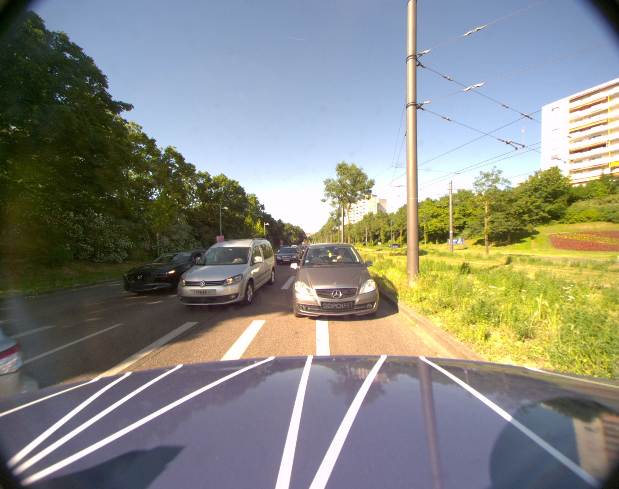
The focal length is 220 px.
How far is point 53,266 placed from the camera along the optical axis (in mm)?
11462

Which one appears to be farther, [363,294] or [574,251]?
[574,251]

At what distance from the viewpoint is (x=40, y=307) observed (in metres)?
6.79

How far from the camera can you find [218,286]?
16.6ft

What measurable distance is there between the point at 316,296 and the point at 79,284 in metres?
12.3

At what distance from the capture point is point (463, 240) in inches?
1514

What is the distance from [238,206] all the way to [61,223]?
17542mm

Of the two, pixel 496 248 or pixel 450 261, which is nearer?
pixel 450 261

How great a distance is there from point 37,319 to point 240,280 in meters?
5.36

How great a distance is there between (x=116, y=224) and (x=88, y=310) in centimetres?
1418

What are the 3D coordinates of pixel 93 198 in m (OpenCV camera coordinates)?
(-13.58, -3.02, 13.62)

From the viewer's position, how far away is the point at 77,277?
38.5 feet

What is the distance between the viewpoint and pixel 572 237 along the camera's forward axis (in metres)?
30.4

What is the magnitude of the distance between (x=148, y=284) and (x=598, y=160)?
94.6 metres

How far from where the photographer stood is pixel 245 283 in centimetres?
572

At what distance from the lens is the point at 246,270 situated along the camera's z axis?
596 cm

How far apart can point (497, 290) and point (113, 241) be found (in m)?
21.9

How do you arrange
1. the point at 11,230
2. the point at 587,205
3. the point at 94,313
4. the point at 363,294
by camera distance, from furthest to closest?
the point at 587,205, the point at 11,230, the point at 94,313, the point at 363,294

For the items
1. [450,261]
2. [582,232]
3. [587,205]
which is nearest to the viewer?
[450,261]

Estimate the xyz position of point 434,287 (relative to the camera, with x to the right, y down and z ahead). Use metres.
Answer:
(3.54, 1.15, 6.22)

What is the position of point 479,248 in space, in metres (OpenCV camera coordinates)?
(28.83, 0.34, 37.02)

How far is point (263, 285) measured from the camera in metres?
7.33

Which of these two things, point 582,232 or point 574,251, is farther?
point 582,232
